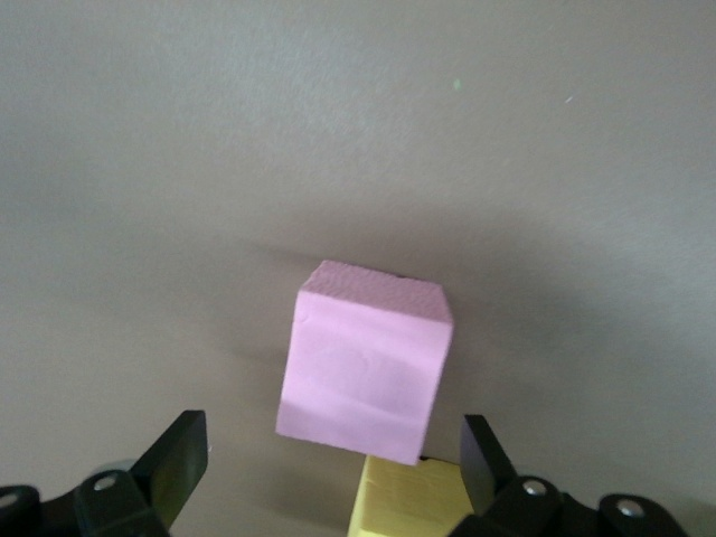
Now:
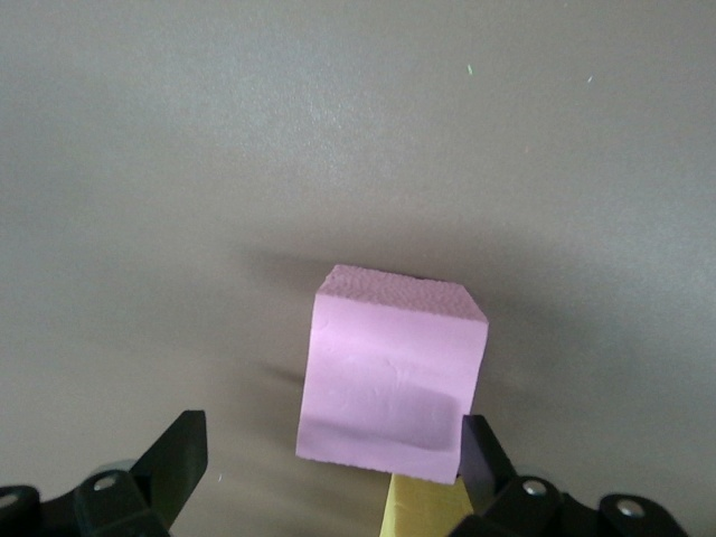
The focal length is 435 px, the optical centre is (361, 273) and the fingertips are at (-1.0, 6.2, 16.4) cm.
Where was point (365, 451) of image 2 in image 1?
[338, 432]
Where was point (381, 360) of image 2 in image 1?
[355, 353]
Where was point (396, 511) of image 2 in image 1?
[367, 486]
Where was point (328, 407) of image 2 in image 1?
[306, 392]
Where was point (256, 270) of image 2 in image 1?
[250, 261]
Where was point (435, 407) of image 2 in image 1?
[402, 397]
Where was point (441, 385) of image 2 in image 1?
[408, 377]
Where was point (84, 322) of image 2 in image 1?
[90, 301]
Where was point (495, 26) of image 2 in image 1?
[482, 44]
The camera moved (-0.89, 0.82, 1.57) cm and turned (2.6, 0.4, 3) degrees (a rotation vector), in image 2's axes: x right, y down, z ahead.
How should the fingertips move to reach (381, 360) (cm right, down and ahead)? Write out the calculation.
Same point in image 1: (355, 353)
Lens distortion: small
With the camera's turn undone = (355, 353) rotated by (-2.6, -0.4, -3) degrees = (357, 374)
Parallax in x = 357 - 381 = -24 px
Pixels from centre = 357 - 361 = -4 px
Depth = (focal length * move right - pixels from centre * move ahead) / parallax = (435 * (-0.89) - (-4) * 1.57) / (-24) = (-387.15 - (-6.28)) / (-24) = -380.87 / (-24) = 15.9 cm
Right of the camera = (x - centre x) * depth / focal length = (381 - 361) * 15.9 / 435 = 0.7 cm
Down from the camera = (y - centre y) * depth / focal length = (360 - 273) * 15.9 / 435 = 3.2 cm
From the fingertips = (right, down, depth) - fingertips = (0.7, 3.2, 15.9) - (-1.0, 6.2, 16.4) = (1.7, -3.0, -0.5) cm
Between the fingers? no
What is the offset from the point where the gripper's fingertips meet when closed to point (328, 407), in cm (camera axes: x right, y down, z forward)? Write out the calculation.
Same point in image 1: (306, 392)
Lens distortion: small
With the camera's turn undone = (306, 392) rotated by (-2.6, -0.4, -3) degrees = (309, 416)
Parallax in x = 309 - 328 = -19 px
Pixels from centre = 309 - 361 = -52 px
Depth = (focal length * move right - pixels from centre * move ahead) / parallax = (435 * (-0.89) - (-52) * 1.57) / (-19) = (-387.15 - (-81.64)) / (-19) = -305.51 / (-19) = 16.1 cm
Right of the camera = (x - centre x) * depth / focal length = (328 - 361) * 16.1 / 435 = -1.2 cm
Down from the camera = (y - centre y) * depth / focal length = (407 - 273) * 16.1 / 435 = 5.0 cm
From the fingertips = (right, down, depth) - fingertips = (-1.2, 5.0, 16.1) - (-1.0, 6.2, 16.4) = (-0.2, -1.2, -0.3) cm
Between the fingers? maybe
